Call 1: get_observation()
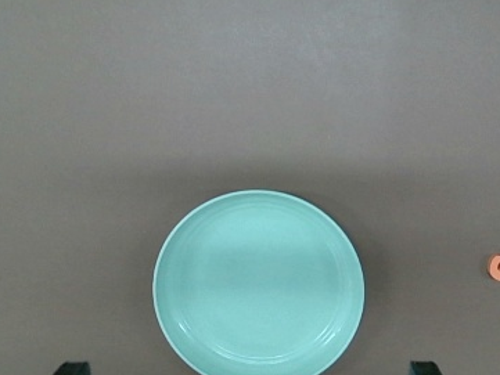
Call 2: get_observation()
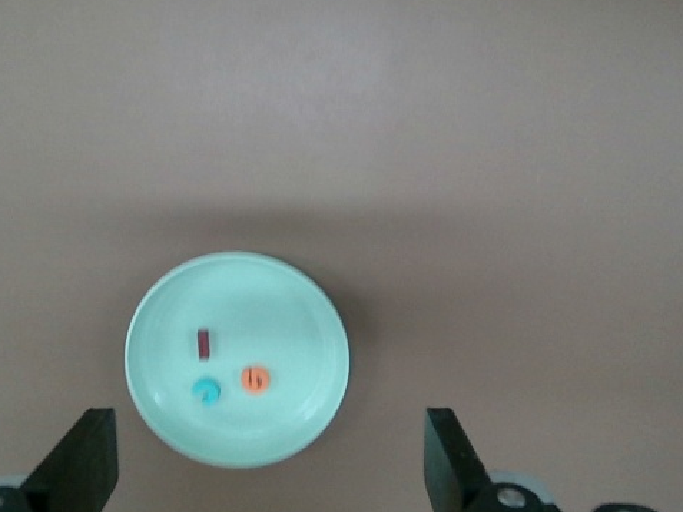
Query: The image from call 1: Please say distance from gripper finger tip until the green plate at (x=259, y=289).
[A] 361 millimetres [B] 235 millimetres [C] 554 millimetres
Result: A
